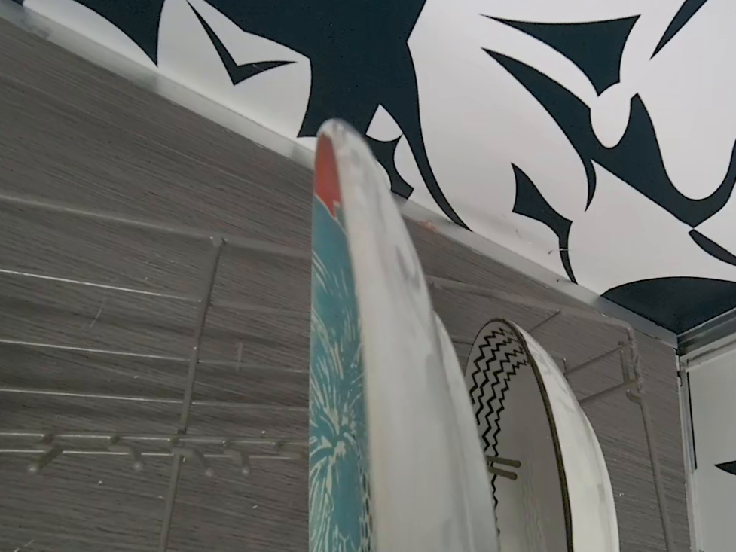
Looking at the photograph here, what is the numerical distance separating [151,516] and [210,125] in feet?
0.940

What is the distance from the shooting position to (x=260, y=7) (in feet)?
1.395

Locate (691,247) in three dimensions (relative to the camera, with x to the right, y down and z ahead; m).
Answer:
(0.342, -0.029, 0.476)

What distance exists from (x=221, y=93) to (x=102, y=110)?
3.58 inches

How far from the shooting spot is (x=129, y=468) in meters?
0.346

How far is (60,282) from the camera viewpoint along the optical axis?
383mm

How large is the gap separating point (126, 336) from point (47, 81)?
0.197 meters

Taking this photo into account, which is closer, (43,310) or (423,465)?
(423,465)

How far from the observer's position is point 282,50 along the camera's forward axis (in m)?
0.445

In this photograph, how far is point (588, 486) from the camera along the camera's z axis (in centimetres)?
18.1

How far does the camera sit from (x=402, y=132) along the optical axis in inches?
18.58

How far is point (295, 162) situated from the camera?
0.485m

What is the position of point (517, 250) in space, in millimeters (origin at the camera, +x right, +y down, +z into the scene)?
(167, -26, 544)

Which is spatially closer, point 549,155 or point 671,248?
point 549,155

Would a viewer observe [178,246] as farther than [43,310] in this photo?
Yes

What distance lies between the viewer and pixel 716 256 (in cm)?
47.7

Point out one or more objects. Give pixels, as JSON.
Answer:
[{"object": "zigzag plate", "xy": [532, 435]}]

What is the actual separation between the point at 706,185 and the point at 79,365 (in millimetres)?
508
